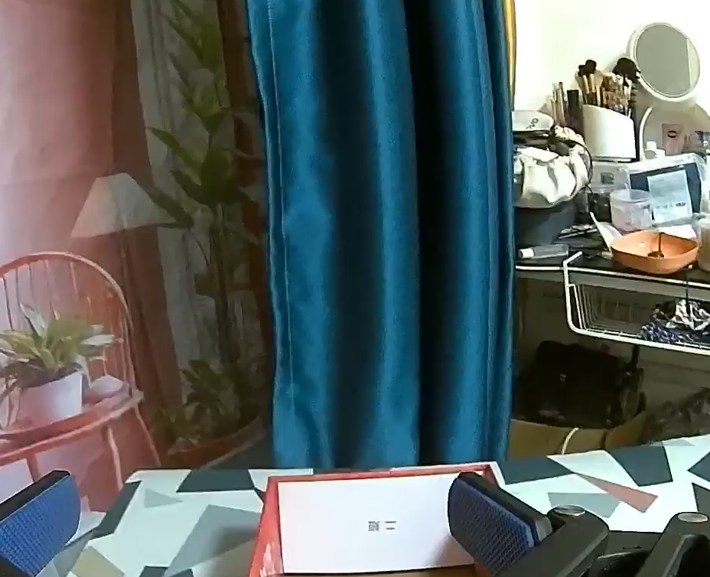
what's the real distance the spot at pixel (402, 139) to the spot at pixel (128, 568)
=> About 61.5 cm
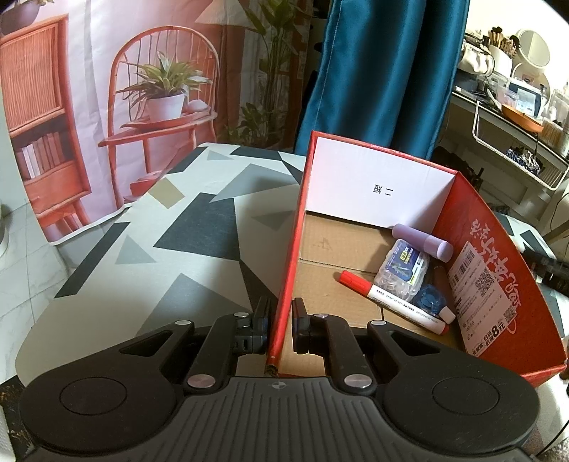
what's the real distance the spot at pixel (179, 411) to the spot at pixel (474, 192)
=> About 36.9 cm
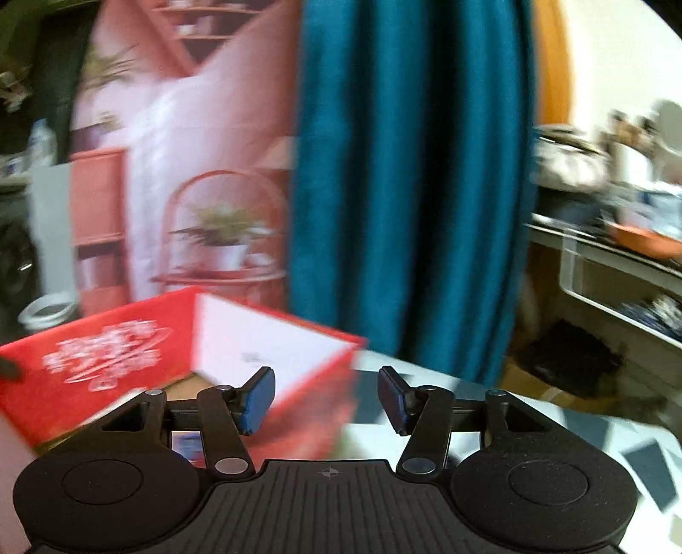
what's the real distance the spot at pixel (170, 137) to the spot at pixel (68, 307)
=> About 122.4 cm
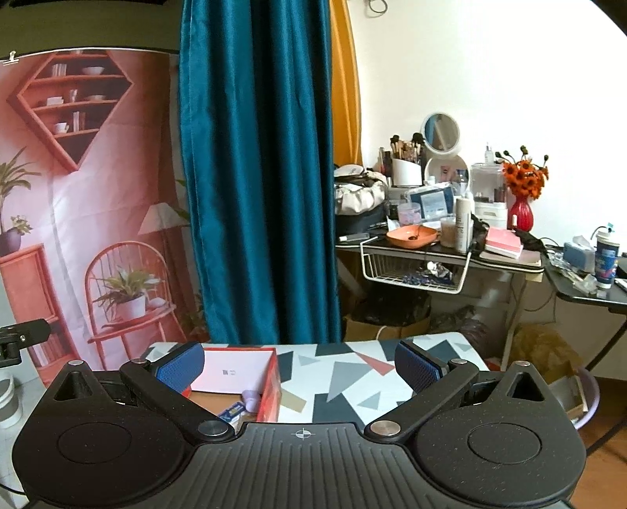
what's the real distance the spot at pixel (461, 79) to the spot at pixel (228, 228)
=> About 116.9 cm
